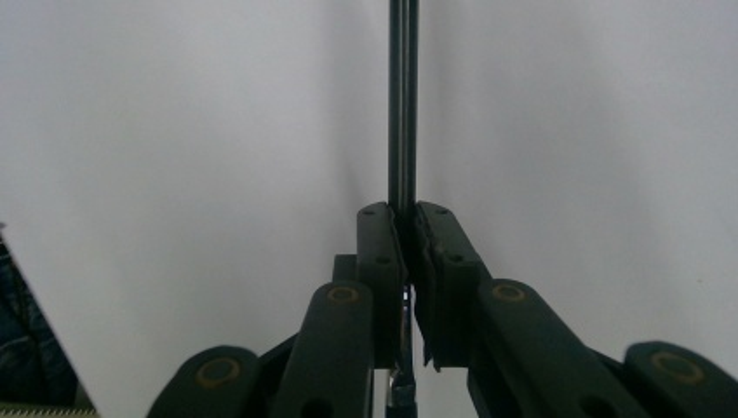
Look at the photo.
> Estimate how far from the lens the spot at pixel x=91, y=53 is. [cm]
About 13.1 centimeters
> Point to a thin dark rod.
x=401, y=105
